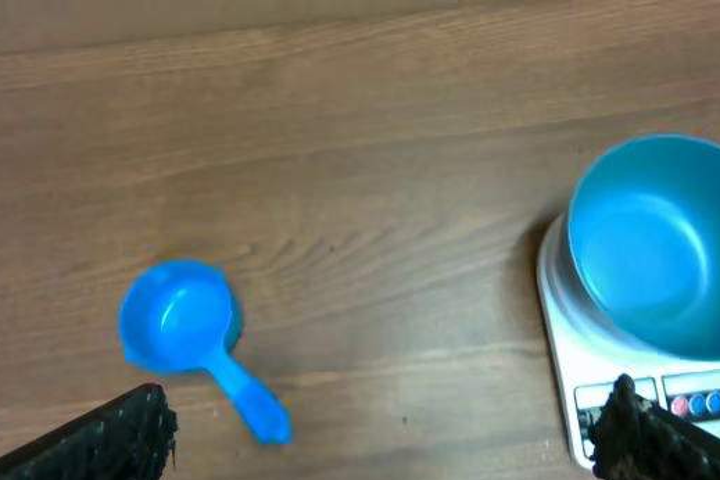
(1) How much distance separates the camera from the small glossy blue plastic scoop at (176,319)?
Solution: 38.6 centimetres.
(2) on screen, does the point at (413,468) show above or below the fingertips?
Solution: Below.
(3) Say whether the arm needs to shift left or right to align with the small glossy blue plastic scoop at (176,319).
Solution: Left.
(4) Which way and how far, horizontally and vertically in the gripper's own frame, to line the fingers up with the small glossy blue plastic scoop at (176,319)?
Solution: Left 18.6 centimetres, down 15.0 centimetres.
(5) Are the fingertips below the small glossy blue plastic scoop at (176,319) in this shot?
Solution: Yes.
